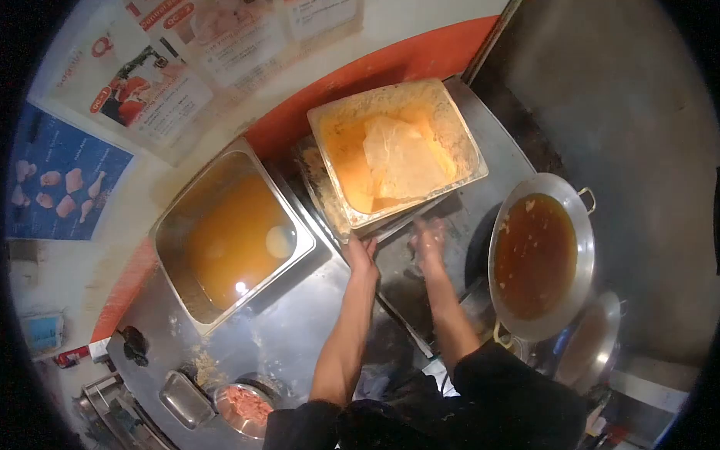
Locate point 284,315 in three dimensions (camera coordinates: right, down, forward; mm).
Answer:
(-181, 214, 514)

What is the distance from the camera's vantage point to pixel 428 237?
0.507 m

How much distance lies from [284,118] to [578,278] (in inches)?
39.58

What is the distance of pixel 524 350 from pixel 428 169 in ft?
2.745

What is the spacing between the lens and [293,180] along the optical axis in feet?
1.791

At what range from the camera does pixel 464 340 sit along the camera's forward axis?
0.377m

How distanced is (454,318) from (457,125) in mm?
417

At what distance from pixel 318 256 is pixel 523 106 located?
1.021 m

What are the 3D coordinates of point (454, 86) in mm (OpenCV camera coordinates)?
(394, -584, 817)

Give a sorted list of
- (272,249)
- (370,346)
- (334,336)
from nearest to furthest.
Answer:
(334,336), (272,249), (370,346)

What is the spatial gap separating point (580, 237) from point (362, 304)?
2.423 feet

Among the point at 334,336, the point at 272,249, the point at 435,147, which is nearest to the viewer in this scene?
the point at 334,336

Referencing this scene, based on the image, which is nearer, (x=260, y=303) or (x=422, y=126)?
(x=260, y=303)

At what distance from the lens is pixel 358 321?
1.298 feet

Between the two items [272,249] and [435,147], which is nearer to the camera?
[272,249]

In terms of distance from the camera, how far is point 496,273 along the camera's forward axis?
544 millimetres

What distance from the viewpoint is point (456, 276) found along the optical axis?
75.0 cm

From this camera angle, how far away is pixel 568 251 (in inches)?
21.37

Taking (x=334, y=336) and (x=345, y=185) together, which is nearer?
(x=334, y=336)

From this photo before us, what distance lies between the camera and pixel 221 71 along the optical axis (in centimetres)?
24.0

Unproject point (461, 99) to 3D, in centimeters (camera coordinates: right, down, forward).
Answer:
(41.1, -51.5, 81.3)

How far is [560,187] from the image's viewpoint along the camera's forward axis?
1.739 feet

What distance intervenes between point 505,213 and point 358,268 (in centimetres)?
40.7
